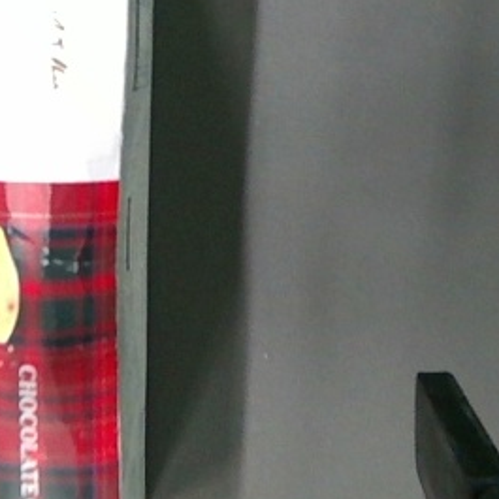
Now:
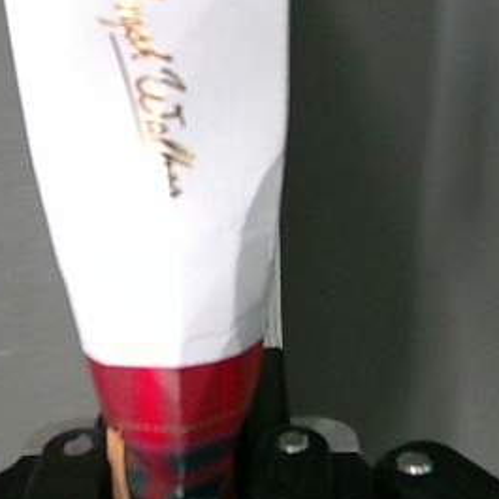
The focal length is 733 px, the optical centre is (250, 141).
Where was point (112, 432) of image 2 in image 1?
on the gripper
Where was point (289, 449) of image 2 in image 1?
on the gripper
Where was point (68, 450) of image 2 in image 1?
on the gripper
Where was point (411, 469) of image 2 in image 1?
on the gripper
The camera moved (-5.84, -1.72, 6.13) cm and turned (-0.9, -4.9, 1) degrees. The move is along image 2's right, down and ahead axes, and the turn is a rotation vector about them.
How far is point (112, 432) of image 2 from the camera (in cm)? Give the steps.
In image 1: it moves with the camera, so can't triangulate
Depth by eye ≈ 10.0 cm
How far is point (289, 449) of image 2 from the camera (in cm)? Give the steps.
In image 1: it moves with the camera, so can't triangulate
Depth by eye ≈ 11.1 cm
